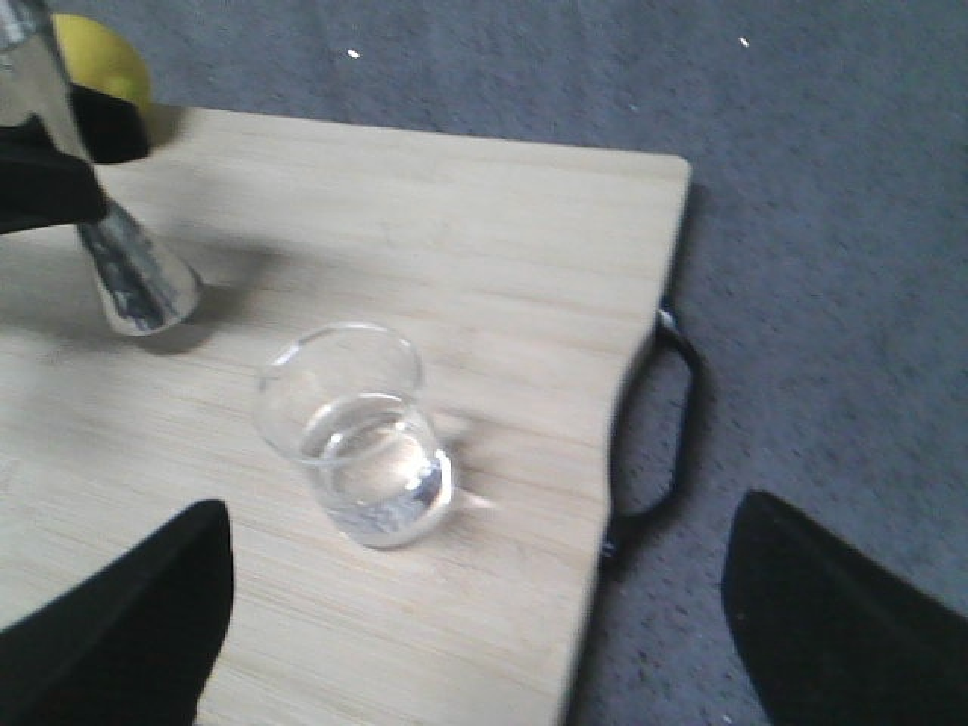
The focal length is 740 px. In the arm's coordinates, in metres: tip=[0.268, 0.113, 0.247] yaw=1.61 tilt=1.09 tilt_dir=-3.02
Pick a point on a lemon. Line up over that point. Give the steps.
Lemon: at (102, 61)
Spot straight below the gripper: below the picture
Offset right in the picture: about -0.193 m
Offset up in the picture: about 0.303 m
Picture right, in the arm's axes = (cos(yaw), sin(yaw)) = (cos(1.61), sin(1.61)) = (-0.039, 0.999)
Picture up, in the arm's axes = (-sin(yaw), cos(yaw)) = (-0.999, -0.039)
Move = offset right * picture right + offset up * picture up = -0.193 * (-0.039, 0.999) + 0.303 * (-0.999, -0.039) = (-0.295, -0.205) m
New position = tip + move = (0.268, 0.113) + (-0.295, -0.205) = (-0.027, -0.092) m
Length of the move = sqrt((-0.295)^2 + (-0.205)^2) = 0.359 m
Already lined up (within 0.02 m)? 0.359 >= 0.02, so no
